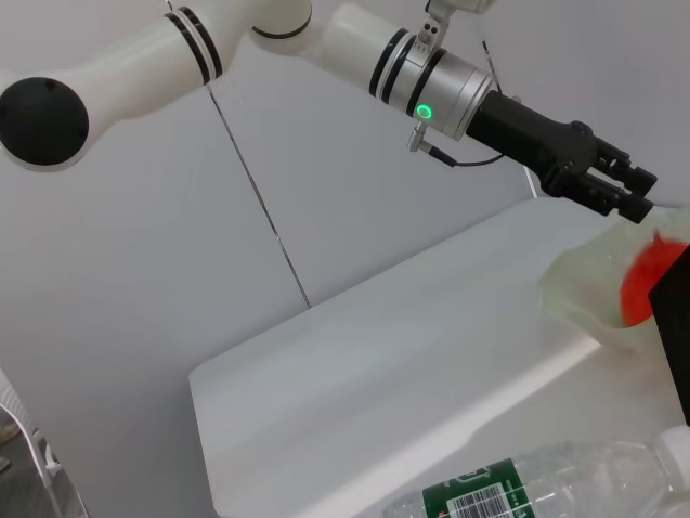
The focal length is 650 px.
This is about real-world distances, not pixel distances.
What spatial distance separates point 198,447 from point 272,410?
12.96 inches

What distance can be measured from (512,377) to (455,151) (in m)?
0.526

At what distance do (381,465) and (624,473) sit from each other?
217mm

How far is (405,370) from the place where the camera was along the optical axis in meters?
0.667

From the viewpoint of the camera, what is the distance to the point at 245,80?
3.019 feet

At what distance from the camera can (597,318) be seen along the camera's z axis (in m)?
0.576

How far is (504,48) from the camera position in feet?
3.141

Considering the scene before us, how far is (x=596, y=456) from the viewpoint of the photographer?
0.362 metres

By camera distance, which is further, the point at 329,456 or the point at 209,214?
the point at 209,214

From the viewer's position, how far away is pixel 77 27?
0.849m

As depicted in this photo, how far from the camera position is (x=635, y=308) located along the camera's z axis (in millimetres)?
527

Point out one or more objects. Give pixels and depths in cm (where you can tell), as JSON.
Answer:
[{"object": "bottle", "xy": [541, 492], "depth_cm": 34.8}, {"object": "orange", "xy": [649, 281]}]

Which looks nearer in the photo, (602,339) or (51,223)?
(602,339)

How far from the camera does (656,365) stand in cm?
50.3

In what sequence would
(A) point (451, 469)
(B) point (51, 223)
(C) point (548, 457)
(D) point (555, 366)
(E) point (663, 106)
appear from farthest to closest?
(B) point (51, 223), (E) point (663, 106), (D) point (555, 366), (A) point (451, 469), (C) point (548, 457)

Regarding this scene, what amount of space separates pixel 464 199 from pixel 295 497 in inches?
24.59

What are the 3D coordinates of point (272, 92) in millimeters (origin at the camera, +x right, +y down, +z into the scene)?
(-103, -235, 933)

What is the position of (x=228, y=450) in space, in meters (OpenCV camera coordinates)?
(-0.117, 0.191, 0.660)
